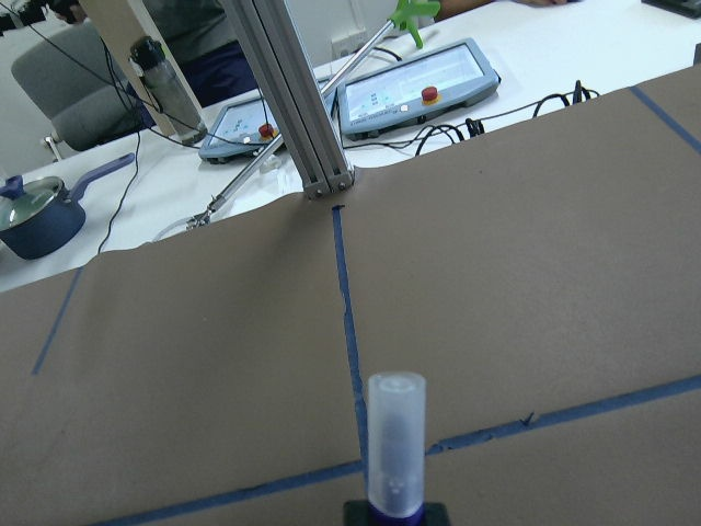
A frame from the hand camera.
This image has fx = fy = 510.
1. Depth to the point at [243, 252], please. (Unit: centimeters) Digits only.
64.9
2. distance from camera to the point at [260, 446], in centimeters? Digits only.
44.4
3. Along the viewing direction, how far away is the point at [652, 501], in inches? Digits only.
12.8
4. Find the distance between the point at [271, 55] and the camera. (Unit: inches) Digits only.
21.6
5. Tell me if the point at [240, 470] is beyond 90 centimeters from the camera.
No.
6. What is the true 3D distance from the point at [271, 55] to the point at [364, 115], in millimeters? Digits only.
430
